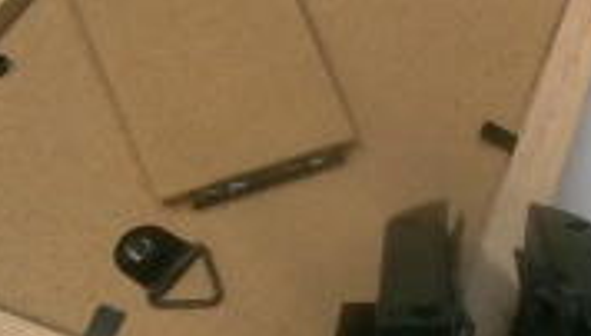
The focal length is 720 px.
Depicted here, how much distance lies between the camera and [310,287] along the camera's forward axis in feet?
0.339

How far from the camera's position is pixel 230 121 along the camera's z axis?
0.395ft

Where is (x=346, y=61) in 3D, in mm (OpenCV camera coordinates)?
(10, -20, 136)

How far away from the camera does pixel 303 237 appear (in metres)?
0.110

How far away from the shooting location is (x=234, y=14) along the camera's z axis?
0.448ft

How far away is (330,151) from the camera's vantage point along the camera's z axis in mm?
118

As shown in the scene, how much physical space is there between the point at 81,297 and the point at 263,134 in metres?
0.037

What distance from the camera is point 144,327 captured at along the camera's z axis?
0.333ft

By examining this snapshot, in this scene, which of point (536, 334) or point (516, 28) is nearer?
point (536, 334)

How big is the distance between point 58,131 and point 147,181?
0.065ft

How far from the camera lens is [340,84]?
133 millimetres

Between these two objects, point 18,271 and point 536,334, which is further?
point 18,271

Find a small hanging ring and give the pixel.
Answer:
(184, 274)

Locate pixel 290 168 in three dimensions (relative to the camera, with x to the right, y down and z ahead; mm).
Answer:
(0, 0, 118)

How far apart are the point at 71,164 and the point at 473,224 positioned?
6.4 centimetres

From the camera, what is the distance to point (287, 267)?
10.6 cm

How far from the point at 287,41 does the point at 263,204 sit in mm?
33

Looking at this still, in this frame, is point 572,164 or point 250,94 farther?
point 572,164
